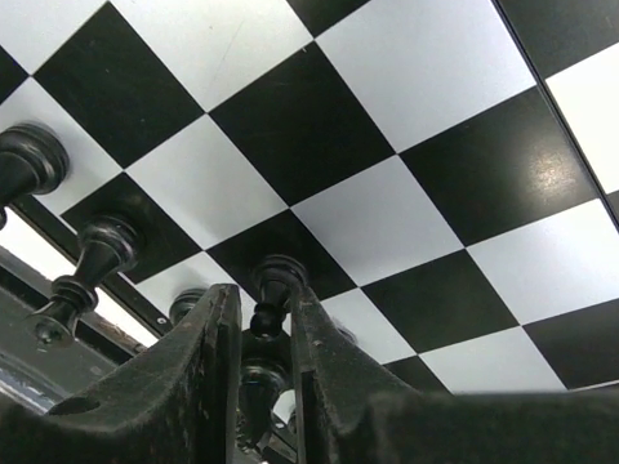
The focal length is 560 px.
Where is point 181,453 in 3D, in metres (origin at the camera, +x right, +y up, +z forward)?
(-0.016, -0.028, 0.071)

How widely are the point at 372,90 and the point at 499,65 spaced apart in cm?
2.5

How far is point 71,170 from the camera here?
0.485 feet

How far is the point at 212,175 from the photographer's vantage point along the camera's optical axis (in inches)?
5.50

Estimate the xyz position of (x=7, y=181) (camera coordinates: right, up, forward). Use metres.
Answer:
(-0.074, 0.012, 0.132)

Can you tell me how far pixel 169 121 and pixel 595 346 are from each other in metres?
0.125

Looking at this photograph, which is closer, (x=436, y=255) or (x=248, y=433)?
(x=436, y=255)

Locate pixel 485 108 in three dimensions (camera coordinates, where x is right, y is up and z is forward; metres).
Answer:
(0.036, 0.025, 0.116)

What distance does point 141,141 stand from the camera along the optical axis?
0.449 feet

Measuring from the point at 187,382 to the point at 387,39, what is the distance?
0.242 ft

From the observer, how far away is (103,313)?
21.4cm

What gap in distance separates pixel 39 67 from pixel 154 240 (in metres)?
0.055

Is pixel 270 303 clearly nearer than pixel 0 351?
Yes

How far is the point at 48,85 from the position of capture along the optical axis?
0.431 feet

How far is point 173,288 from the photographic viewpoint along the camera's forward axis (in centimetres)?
17.1

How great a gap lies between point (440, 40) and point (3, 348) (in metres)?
0.235

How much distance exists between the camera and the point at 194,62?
120 millimetres

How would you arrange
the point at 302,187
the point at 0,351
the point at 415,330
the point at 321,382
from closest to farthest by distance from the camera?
1. the point at 321,382
2. the point at 302,187
3. the point at 415,330
4. the point at 0,351

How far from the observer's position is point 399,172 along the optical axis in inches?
5.08

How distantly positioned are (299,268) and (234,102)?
0.050m

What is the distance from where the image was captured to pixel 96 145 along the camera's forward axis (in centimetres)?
14.0

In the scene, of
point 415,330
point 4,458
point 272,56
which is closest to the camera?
point 4,458

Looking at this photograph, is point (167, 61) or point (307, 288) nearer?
point (167, 61)
